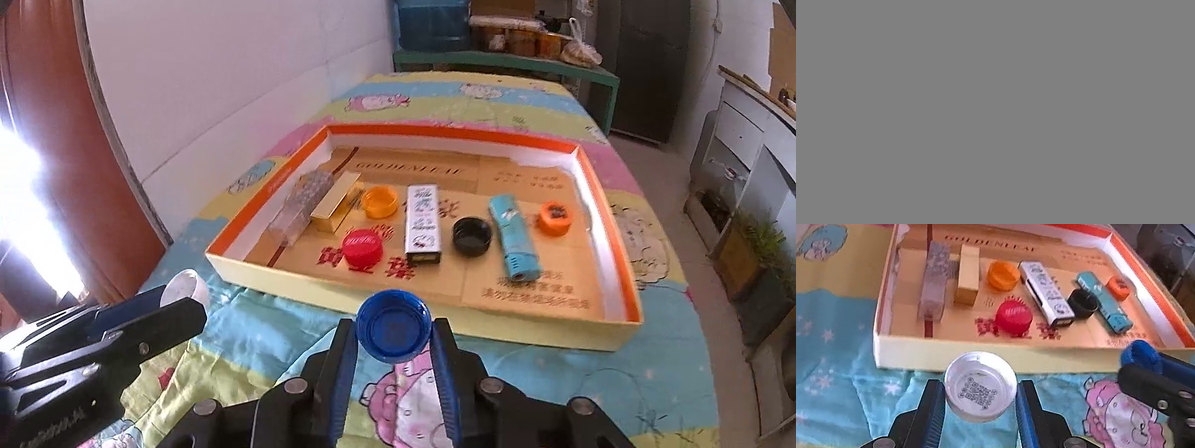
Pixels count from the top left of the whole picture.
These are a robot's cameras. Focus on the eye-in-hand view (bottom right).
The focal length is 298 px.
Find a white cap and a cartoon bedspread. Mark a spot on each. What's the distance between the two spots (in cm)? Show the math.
White cap: pixel (981, 387), depth ≈ 12.3 cm
Cartoon bedspread: pixel (805, 367), depth ≈ 17.1 cm
Gap in the image plane ≈ 11.8 cm
Depth gap = 17.1 - 12.3 = 4.8 cm
Straight-line distance = √(gap in the image plane² + depth gap²) = √(11.8² + 4.8²) = 12.7 cm
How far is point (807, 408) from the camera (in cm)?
15.2
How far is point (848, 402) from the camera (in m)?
0.164
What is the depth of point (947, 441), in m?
0.164
